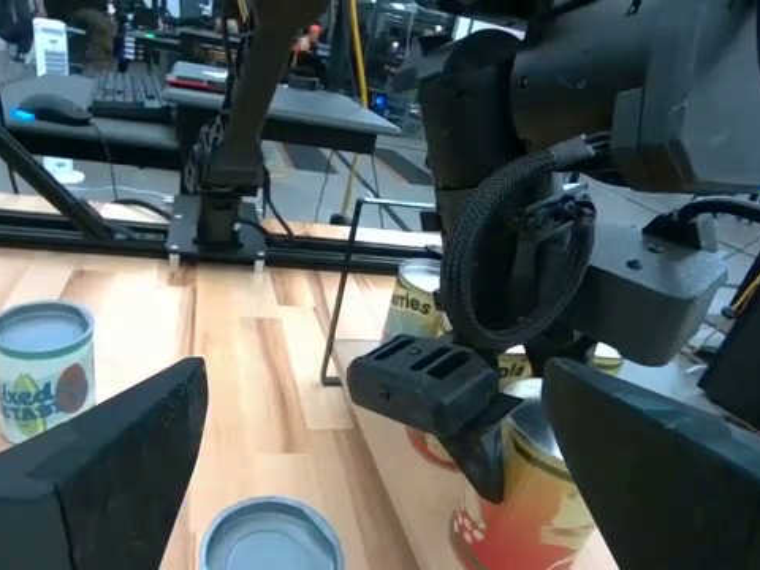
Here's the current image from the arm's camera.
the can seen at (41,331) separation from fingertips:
32.1cm
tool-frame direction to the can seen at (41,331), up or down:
down
